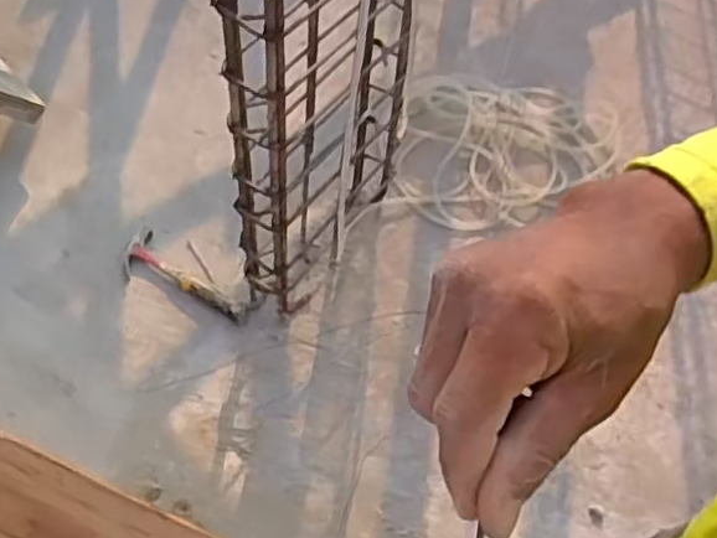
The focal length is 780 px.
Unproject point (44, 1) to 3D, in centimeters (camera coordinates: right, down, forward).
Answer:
(-76.7, -65.1, 178.9)

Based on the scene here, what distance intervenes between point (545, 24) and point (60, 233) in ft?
3.94

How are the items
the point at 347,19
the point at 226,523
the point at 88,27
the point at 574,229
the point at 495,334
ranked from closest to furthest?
1. the point at 495,334
2. the point at 574,229
3. the point at 347,19
4. the point at 226,523
5. the point at 88,27

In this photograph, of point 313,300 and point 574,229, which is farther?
point 313,300

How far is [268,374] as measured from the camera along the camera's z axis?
139.2cm

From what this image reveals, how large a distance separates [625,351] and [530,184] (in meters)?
1.33

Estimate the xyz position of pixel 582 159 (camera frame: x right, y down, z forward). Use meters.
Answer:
(0.450, -0.226, 1.607)

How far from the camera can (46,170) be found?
1594 millimetres

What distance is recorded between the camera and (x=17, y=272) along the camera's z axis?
4.780 ft

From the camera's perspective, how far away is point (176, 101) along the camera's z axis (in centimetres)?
168.2

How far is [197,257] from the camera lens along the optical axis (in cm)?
148.2

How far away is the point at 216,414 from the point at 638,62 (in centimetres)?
118.6

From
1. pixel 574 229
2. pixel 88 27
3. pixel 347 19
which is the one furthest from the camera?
pixel 88 27

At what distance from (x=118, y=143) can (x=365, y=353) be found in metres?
0.70

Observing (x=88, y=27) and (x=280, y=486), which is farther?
(x=88, y=27)

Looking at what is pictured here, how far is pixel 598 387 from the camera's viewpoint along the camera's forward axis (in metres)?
0.28

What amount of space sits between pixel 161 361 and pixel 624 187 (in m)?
1.18

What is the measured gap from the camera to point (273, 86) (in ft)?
2.84

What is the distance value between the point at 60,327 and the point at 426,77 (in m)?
0.89

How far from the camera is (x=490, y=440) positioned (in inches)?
10.62

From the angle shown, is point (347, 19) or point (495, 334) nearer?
point (495, 334)

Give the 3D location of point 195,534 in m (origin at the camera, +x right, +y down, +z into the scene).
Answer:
(-0.188, 0.301, 0.923)

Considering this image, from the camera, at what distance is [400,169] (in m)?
1.57
